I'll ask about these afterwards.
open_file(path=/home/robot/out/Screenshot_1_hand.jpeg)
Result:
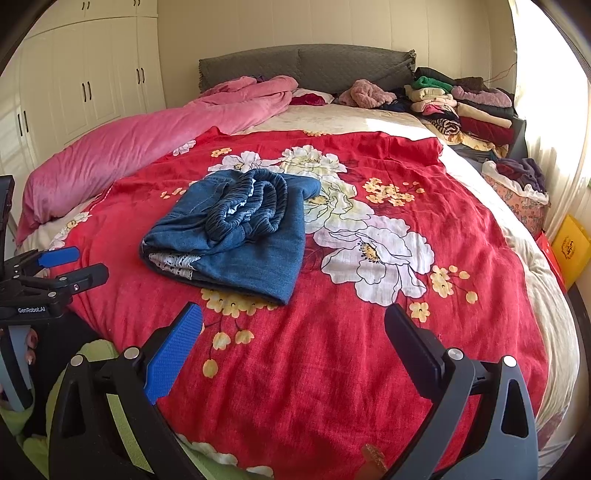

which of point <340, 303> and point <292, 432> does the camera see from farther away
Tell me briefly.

point <340, 303>

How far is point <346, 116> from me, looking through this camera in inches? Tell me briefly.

42 inches, roughly.

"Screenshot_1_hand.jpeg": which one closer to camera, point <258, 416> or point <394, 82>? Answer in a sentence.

The closer one is point <258, 416>.

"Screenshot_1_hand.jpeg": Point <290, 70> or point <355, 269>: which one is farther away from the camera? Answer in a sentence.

Point <290, 70> is more distant.

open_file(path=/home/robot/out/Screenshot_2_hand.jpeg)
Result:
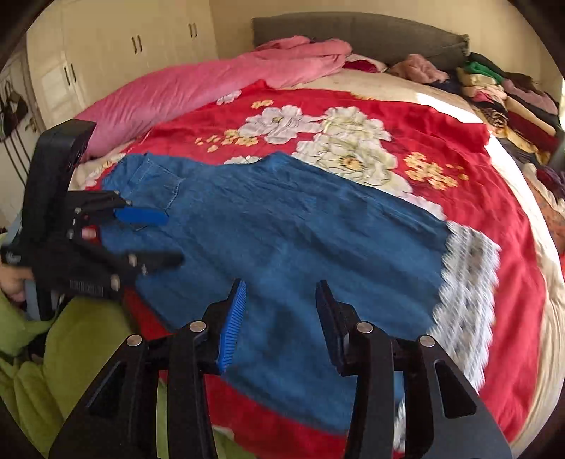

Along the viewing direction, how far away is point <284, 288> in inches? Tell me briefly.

Around 7 inches.

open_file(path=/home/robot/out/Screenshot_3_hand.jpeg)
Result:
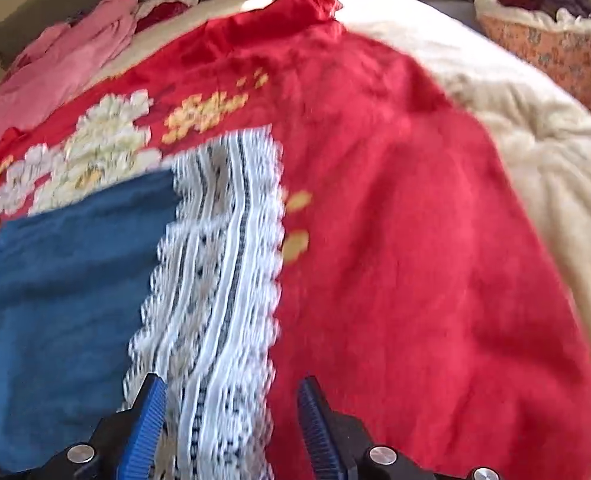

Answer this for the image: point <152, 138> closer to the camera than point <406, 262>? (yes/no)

No

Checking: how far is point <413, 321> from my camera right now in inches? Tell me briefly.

5 inches.

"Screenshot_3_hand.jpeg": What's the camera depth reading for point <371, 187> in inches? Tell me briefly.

7 inches from the camera.

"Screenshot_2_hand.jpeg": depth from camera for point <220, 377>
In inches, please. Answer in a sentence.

I'd estimate 5 inches.

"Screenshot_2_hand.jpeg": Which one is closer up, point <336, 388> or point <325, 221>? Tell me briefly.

Closer: point <336, 388>

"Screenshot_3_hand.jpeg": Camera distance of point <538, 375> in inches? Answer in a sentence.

The depth is 4 inches.

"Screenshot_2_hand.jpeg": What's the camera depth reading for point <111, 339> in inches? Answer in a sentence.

Its depth is about 6 inches.

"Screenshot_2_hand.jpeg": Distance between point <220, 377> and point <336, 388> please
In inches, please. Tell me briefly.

Best guess: 3 inches.

